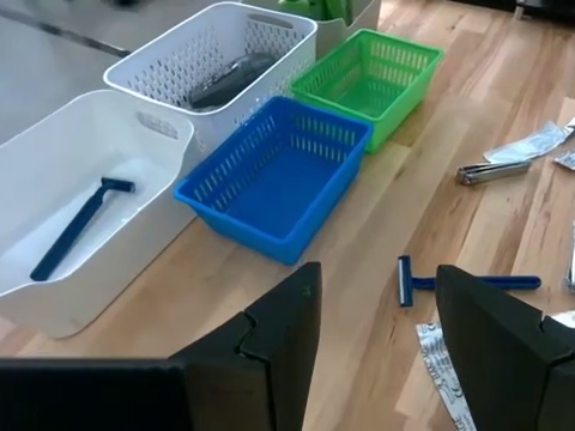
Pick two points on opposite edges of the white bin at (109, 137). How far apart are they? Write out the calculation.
Physical size ≈ 15.3 cm
Edges: (4, 142), (137, 274)
Size in pixels = sqrt((137 - 4)^2 + (274 - 142)^2) = 187 px
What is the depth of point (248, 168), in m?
0.378
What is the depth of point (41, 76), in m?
2.203
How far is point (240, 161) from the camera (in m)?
0.366
